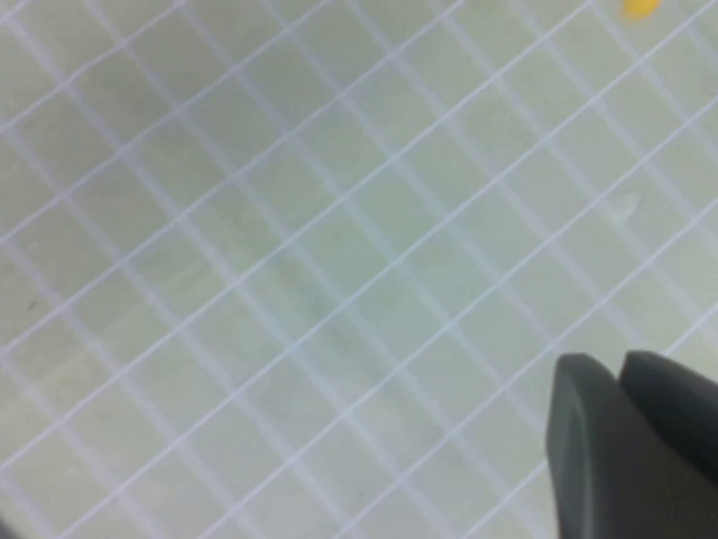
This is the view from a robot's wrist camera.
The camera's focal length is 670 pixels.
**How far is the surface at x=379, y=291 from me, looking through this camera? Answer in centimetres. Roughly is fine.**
38 cm

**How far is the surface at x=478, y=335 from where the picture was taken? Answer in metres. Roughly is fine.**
0.39 m

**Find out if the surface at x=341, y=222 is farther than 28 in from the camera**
No

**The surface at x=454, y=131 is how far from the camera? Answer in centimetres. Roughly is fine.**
40 cm

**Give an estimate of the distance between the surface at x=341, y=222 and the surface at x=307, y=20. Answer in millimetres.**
117 mm

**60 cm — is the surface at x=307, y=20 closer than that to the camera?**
Yes

